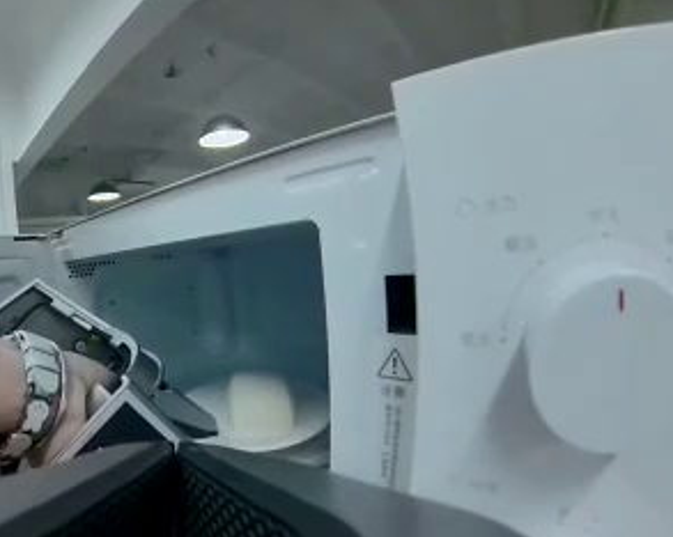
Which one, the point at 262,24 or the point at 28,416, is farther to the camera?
the point at 262,24

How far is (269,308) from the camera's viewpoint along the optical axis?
47.9cm

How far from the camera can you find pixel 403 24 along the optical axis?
3.367m

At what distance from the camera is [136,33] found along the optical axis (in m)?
1.336

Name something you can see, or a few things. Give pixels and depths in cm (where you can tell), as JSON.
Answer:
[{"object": "control panel", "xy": [593, 317]}, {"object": "plate", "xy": [308, 411], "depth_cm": 30.8}]

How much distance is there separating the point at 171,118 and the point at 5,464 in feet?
15.458

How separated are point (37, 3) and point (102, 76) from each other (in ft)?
4.833

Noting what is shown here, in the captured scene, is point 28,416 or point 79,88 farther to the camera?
point 79,88

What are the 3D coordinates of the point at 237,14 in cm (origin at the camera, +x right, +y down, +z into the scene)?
(-68.5, -230.5, 269.2)

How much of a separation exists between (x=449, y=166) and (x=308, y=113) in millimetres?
5351

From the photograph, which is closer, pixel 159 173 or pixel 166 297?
pixel 166 297

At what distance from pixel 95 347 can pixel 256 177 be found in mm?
143

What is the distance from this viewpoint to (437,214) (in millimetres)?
100

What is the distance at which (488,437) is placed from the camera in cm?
9.7

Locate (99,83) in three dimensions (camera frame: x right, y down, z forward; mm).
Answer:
(-1330, -1194, 1632)

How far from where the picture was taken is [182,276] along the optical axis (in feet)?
1.408

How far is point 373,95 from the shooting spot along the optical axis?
479.1cm

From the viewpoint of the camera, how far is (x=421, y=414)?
0.107 meters
